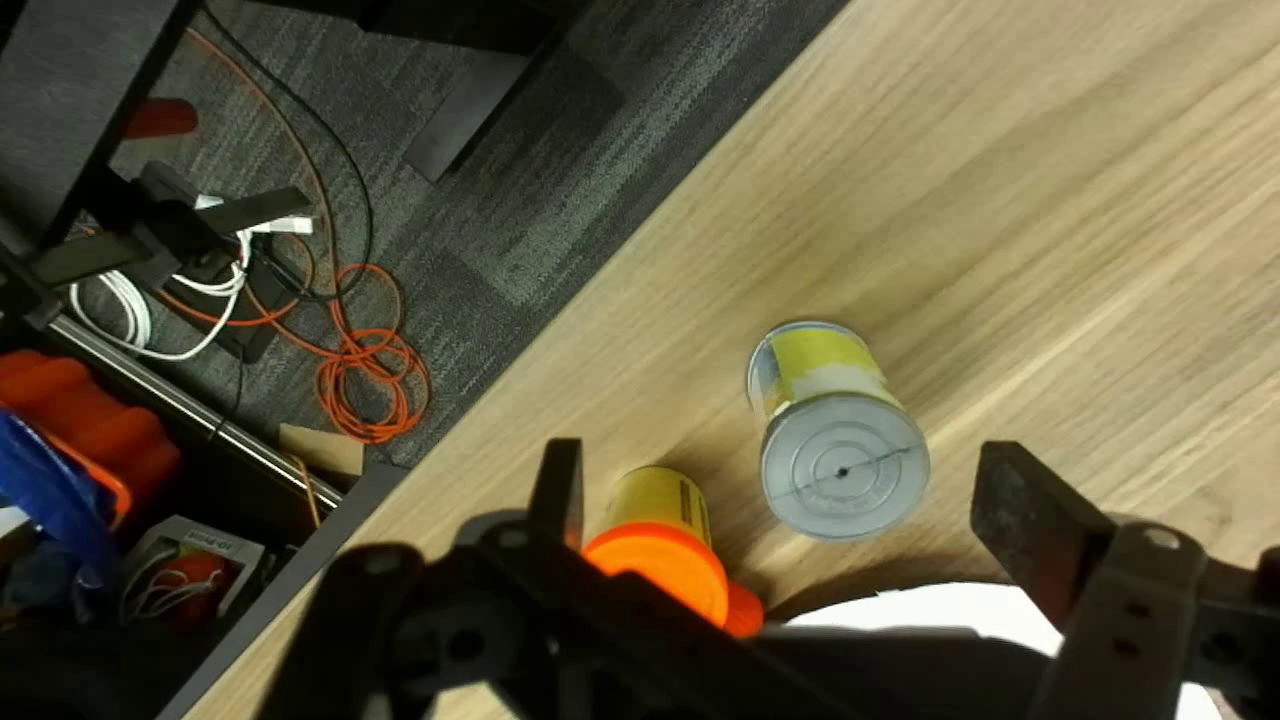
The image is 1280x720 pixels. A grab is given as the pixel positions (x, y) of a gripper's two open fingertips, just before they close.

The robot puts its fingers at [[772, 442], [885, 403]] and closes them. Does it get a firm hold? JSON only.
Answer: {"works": false, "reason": "too_narrow"}

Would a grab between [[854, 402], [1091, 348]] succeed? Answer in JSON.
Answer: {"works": false, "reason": "finger_hits_object"}

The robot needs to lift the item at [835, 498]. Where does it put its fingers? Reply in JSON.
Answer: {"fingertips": [[723, 454], [939, 389]]}

